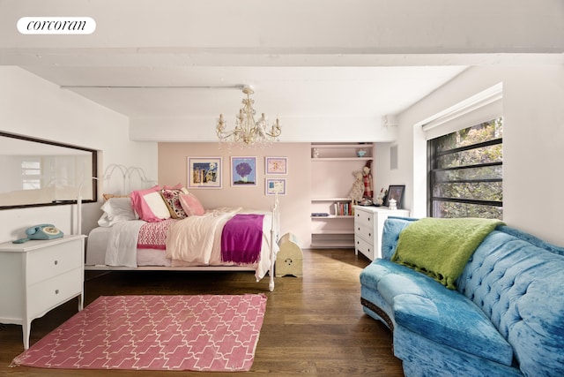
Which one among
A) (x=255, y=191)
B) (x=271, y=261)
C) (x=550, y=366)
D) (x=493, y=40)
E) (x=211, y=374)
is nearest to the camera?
(x=550, y=366)

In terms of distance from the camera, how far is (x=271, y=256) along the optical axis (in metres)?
2.87

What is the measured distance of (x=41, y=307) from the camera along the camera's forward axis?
78.3 inches

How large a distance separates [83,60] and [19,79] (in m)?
1.63

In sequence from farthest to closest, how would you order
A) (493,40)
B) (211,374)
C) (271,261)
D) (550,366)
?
(271,261) > (211,374) > (493,40) > (550,366)

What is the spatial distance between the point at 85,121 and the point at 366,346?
4068 millimetres

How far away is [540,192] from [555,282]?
0.83 meters

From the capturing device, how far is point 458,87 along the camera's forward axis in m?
2.57

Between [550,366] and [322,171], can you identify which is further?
[322,171]

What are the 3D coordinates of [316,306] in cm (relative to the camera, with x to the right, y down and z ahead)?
(35, 120, 248)

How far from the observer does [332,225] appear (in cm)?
502

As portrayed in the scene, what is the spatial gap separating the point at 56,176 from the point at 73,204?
1.23 feet

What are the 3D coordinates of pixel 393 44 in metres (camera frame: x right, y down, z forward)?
(0.62, -0.80, 1.37)

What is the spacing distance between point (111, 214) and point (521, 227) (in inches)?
166

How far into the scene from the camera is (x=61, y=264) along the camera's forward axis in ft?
7.18

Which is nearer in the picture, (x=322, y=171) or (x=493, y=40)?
(x=493, y=40)

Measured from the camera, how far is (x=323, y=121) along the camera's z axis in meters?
4.18

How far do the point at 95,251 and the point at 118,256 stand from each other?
0.32 m

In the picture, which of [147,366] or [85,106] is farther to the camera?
[85,106]

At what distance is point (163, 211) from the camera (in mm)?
3369

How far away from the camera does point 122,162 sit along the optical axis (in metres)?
4.01

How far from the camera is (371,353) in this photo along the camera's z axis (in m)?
1.80

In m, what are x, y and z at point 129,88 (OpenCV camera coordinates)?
(-1.85, -1.21, 2.97)
